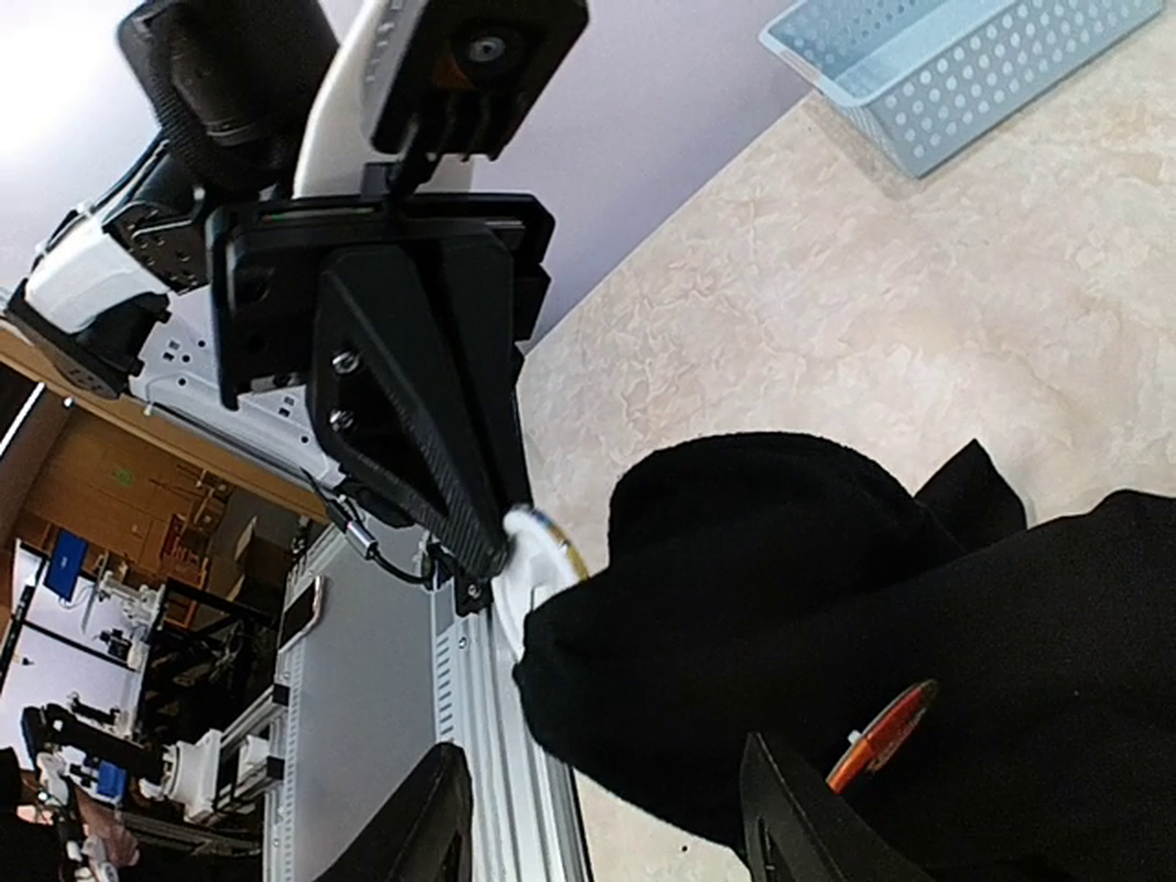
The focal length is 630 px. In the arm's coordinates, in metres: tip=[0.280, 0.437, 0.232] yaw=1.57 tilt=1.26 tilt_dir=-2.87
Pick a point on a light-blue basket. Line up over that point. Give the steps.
Light-blue basket: pixel (925, 74)
Where the gripper would land: (674, 779)
Error right in the picture ~ 0.178 m
Error up in the picture ~ 0.350 m
Picture right, in the arm's axes = (cos(yaw), sin(yaw)) = (cos(1.57), sin(1.57)) = (0.001, 1.000)
Picture up, in the arm's axes = (-sin(yaw), cos(yaw)) = (-1.000, 0.001)
Move = error right * picture right + error up * picture up = 0.178 * (0.001, 1.000) + 0.350 * (-1.000, 0.001) = (-0.350, 0.178) m
New position = tip + move = (0.280, 0.437) + (-0.350, 0.178) = (-0.070, 0.615) m
Length of the move = sqrt((-0.350)**2 + 0.178**2) = 0.393 m
Lined up before moving (within 0.02 m)? 0.393 >= 0.02, so no
